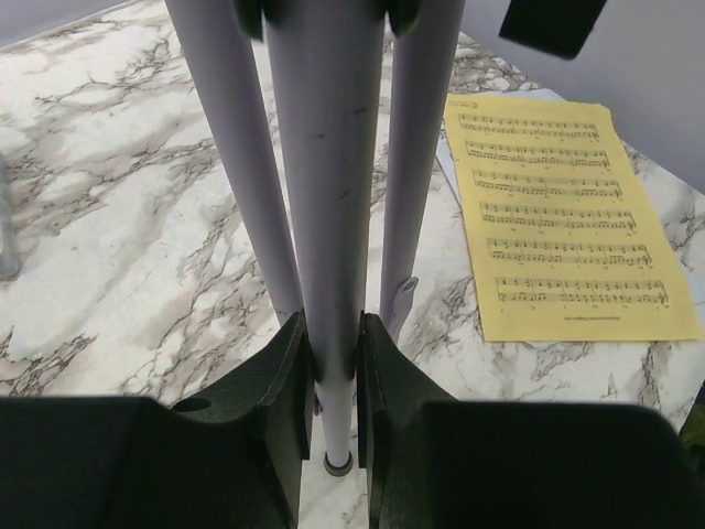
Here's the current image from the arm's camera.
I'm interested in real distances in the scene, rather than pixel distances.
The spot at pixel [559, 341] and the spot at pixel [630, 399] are 7.3 cm apart.
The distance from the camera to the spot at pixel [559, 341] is 36.9 cm.
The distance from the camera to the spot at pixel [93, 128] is 40.7 cm.
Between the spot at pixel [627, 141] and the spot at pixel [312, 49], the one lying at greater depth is the spot at pixel [627, 141].
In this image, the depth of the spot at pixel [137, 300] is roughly 33.4 cm.
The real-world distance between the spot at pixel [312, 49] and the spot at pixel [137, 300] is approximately 32.4 cm.
